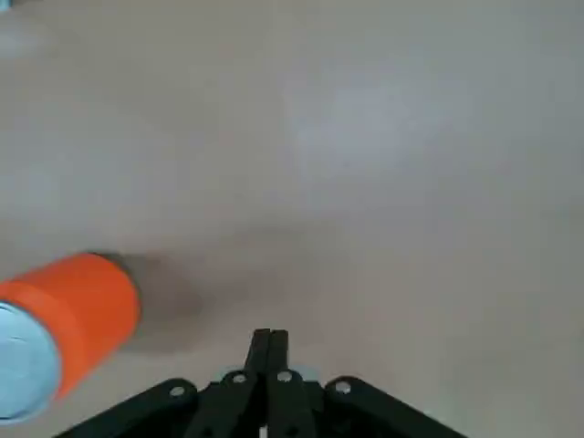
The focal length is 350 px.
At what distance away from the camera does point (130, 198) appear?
0.608 m

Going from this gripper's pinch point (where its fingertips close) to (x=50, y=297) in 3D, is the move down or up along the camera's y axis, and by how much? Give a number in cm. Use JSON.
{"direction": "down", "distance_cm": 4.5}

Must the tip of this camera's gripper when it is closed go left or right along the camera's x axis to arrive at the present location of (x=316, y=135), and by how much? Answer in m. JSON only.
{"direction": "right", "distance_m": 0.046}

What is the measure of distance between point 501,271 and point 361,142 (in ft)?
1.067

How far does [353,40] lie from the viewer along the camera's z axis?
1.833 ft

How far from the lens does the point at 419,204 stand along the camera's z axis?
0.591 meters

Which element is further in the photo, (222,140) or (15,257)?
(15,257)

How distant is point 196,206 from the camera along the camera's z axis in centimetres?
60.5

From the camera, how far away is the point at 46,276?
491 millimetres

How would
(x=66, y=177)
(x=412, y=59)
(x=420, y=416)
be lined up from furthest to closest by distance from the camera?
(x=66, y=177) → (x=412, y=59) → (x=420, y=416)

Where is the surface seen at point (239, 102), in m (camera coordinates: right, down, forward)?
(-0.088, -0.194, 0.579)

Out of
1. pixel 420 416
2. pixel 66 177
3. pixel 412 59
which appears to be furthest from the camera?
pixel 66 177

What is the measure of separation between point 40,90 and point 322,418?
2.319 ft

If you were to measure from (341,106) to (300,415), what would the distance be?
54.6 cm

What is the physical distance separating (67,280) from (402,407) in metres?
0.540

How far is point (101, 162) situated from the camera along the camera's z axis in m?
0.601

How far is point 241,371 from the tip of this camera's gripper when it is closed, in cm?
4.3

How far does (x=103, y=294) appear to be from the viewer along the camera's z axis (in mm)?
523

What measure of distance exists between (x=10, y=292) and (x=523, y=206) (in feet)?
2.495

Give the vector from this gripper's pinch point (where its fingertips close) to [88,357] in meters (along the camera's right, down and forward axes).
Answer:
(-0.265, 0.128, 0.313)

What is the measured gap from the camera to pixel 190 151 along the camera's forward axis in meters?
0.593

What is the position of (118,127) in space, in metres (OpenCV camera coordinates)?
(-0.295, -0.157, 0.592)

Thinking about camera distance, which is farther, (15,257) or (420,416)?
(15,257)

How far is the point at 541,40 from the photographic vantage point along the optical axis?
54.6 cm

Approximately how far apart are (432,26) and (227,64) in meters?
0.331

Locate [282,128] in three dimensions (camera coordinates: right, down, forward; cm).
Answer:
(-1.8, -15.2, 58.2)

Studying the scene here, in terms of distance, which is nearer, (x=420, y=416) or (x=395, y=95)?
(x=420, y=416)
